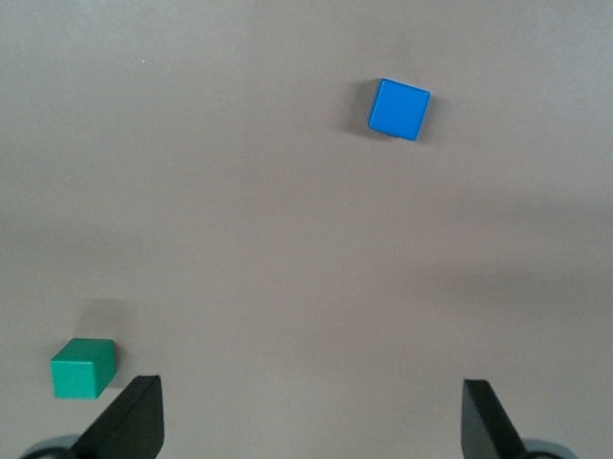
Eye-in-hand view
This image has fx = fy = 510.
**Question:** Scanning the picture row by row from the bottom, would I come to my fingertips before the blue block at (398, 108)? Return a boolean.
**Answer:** true

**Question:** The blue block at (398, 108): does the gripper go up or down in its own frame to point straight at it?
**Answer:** up

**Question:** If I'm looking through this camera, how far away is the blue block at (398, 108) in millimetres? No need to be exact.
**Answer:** approximately 497 mm

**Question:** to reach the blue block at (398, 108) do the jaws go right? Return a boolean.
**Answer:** true

